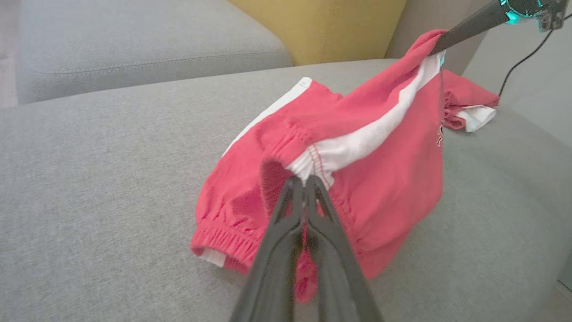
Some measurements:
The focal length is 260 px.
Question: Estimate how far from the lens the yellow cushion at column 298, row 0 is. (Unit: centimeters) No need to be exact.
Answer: It's roughly 66 cm from the lens.

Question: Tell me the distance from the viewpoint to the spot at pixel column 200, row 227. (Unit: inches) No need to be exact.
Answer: Around 7 in.

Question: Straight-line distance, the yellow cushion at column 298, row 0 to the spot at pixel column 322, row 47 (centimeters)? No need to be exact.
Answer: 13 cm or so.

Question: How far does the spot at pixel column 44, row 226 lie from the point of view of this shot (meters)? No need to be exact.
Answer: I'd estimate 0.20 m.

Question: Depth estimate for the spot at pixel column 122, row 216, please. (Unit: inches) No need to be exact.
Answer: Its depth is about 8 in.

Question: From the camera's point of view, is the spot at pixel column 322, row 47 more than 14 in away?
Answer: Yes.

